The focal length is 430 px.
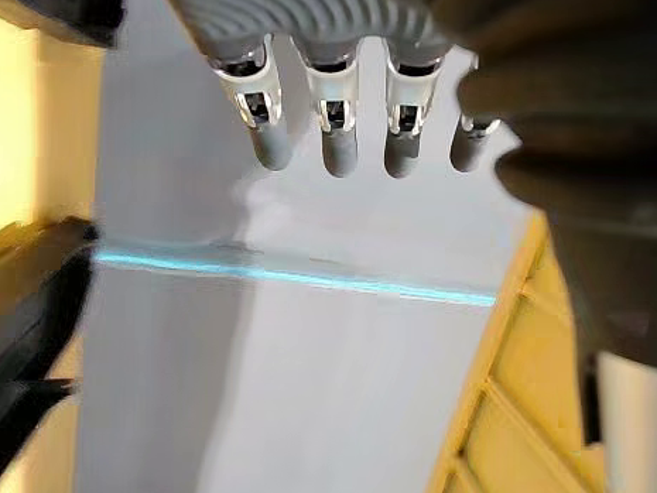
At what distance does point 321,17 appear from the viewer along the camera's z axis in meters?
0.10

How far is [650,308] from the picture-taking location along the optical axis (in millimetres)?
50

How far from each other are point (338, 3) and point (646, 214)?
0.07m

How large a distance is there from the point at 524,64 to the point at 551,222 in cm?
2.1

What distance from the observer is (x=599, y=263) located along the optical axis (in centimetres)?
5.1

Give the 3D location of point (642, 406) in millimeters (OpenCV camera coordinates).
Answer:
(42, 21, 54)

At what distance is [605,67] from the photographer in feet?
0.14

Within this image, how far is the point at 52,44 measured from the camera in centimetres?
35.2

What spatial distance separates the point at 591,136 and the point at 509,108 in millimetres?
11

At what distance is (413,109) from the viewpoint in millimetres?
152

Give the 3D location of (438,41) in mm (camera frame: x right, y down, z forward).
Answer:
(27, -49, 100)

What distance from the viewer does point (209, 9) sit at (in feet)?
0.28

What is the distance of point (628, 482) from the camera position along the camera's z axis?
0.06 metres

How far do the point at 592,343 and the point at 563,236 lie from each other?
0.051 ft

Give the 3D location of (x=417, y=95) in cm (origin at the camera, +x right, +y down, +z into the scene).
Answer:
(3.0, -5.1, 14.2)

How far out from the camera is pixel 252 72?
0.14m

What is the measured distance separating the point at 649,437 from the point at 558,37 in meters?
0.05
